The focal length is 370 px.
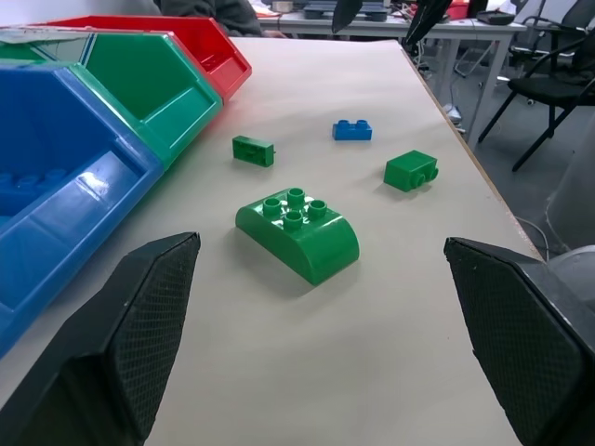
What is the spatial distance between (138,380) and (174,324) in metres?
0.018

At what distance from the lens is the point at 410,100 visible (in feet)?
1.323

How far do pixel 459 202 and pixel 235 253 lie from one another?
0.146 metres

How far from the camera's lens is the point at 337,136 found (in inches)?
12.27

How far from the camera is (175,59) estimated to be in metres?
0.278

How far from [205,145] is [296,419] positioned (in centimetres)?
23.6

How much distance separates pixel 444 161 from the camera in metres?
0.282

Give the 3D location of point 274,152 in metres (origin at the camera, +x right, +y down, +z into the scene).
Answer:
(-0.018, -0.057, 0.292)

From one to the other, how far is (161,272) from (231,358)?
2.94 inches

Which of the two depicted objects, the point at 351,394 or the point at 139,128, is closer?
the point at 351,394

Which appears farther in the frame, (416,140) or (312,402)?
(416,140)

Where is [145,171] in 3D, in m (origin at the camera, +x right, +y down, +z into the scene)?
(-0.077, -0.027, 0.186)

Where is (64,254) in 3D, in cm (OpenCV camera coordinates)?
(-8.7, 1.1, 13.5)

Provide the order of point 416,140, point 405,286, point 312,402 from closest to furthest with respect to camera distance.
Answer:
point 312,402
point 405,286
point 416,140

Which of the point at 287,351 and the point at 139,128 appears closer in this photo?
the point at 287,351

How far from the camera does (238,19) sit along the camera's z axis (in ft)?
3.500

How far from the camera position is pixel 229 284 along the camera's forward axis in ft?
0.563

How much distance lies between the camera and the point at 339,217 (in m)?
0.183

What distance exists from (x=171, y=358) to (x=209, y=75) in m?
0.274

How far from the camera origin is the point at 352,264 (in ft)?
0.606

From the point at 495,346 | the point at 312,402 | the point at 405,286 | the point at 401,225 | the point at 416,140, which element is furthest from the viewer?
the point at 416,140

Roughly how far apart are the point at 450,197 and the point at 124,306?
0.222 meters

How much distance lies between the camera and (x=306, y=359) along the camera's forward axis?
0.138 m
